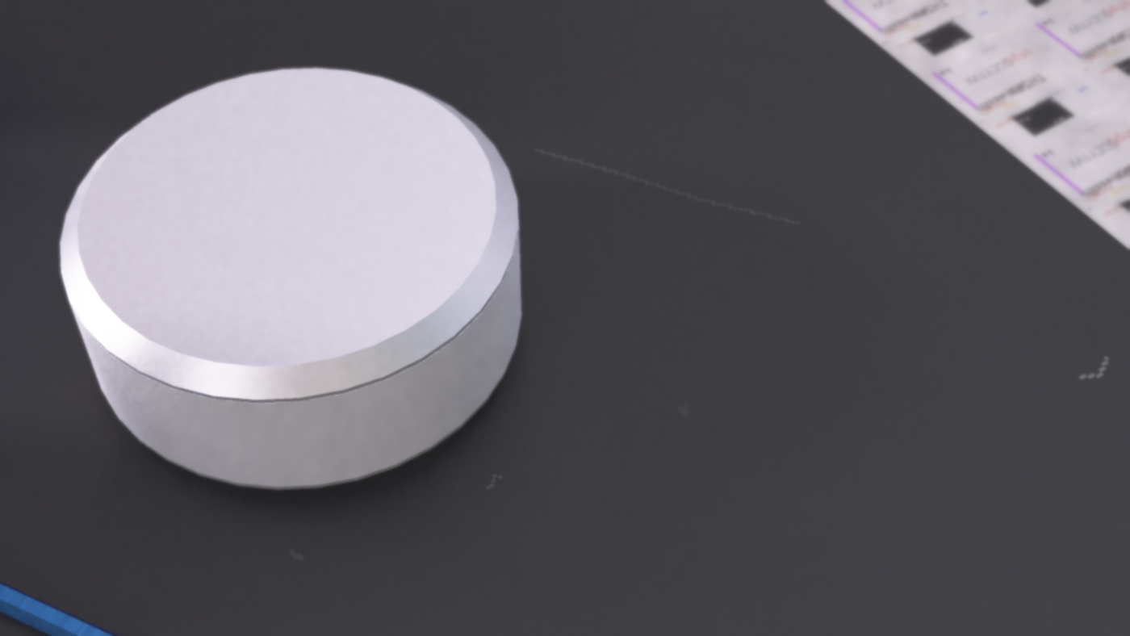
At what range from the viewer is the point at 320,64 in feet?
1.20

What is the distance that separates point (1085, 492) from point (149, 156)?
187 mm

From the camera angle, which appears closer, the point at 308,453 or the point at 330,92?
the point at 308,453

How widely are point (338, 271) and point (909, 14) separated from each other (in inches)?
67.05

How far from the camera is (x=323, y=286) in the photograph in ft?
0.90

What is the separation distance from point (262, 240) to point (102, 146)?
0.283 ft

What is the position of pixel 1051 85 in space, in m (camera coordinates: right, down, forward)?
(0.563, -0.270, 1.794)

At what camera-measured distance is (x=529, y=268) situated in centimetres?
32.5

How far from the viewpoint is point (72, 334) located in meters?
0.31

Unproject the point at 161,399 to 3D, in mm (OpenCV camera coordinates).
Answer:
(-71, 14, 271)

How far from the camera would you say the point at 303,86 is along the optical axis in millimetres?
309

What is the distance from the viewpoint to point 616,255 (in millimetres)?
327

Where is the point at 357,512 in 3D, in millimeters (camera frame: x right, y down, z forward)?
(-38, 36, 285)

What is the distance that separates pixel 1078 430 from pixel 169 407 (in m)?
0.17

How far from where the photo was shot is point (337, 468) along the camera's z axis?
281 mm

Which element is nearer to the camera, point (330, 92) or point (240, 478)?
point (240, 478)

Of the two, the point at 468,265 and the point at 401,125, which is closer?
the point at 468,265

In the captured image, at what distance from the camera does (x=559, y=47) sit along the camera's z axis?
371 millimetres

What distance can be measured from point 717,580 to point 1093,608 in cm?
6.6

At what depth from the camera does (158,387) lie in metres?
0.27
